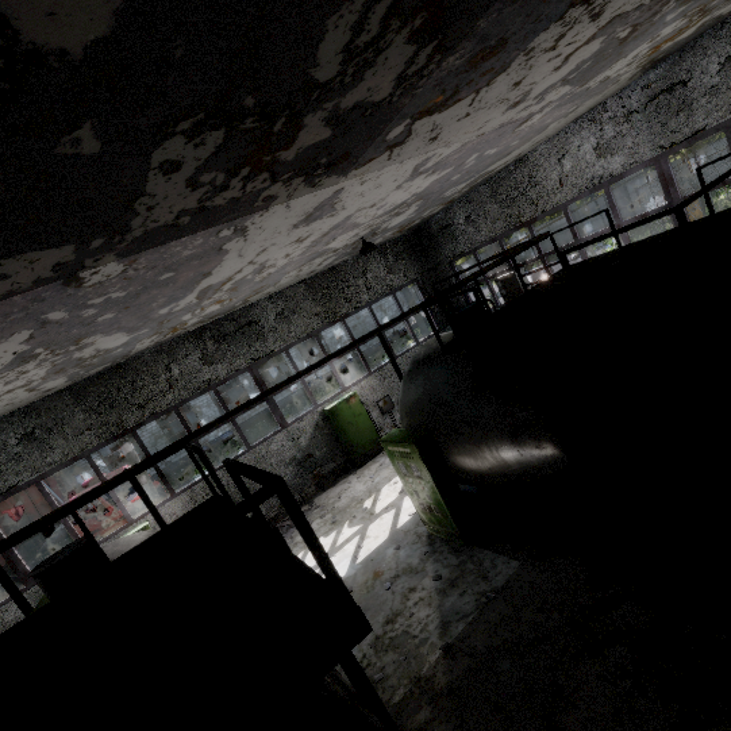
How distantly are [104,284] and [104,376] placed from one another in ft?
27.2

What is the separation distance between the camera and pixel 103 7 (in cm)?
201

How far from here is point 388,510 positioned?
11497 mm

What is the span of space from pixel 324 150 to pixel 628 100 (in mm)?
9971

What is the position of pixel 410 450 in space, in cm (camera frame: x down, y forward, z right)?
(169, 840, 87)

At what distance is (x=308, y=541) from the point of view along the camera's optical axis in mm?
1889

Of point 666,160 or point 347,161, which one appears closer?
point 347,161

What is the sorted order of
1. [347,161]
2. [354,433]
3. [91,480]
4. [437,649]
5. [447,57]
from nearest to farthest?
[447,57]
[347,161]
[437,649]
[354,433]
[91,480]

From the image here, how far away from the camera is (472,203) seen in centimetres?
1579

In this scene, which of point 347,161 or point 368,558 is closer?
point 347,161

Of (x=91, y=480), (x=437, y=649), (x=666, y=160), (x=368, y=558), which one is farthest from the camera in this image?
(x=91, y=480)

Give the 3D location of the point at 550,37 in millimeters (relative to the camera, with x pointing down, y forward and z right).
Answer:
(-3729, 5146, 2112)

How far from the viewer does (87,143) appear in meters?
2.82

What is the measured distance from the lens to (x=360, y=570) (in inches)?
372

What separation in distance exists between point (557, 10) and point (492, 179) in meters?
10.8

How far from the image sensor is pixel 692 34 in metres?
8.96

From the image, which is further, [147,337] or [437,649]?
[147,337]

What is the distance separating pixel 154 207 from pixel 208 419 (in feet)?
112

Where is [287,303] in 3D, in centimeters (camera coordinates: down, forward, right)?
(-215, 1545, -278)

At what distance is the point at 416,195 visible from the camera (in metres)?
10.8

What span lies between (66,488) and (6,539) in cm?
1552

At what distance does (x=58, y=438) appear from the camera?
1180 cm

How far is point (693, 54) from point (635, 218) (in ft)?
11.6
